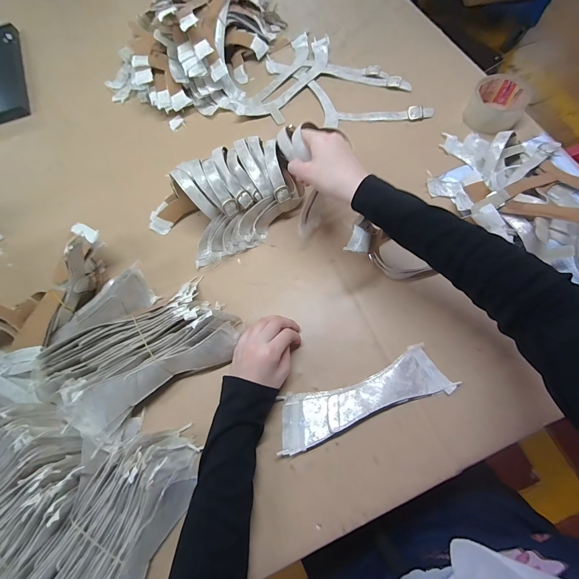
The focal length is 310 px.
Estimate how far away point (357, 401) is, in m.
0.391
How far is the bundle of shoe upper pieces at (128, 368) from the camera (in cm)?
40.7
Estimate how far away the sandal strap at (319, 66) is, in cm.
61.8
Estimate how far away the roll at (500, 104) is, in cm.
55.0
